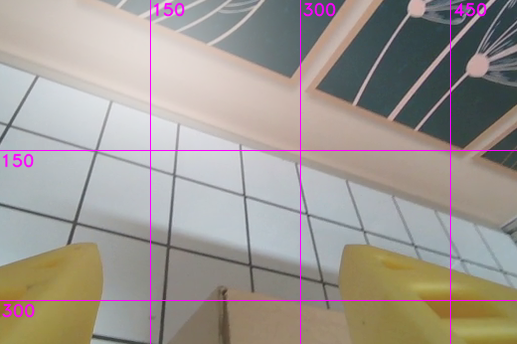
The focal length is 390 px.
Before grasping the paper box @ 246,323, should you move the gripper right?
Yes
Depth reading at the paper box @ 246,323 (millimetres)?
220
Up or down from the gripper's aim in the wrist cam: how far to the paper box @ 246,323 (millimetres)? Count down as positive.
128
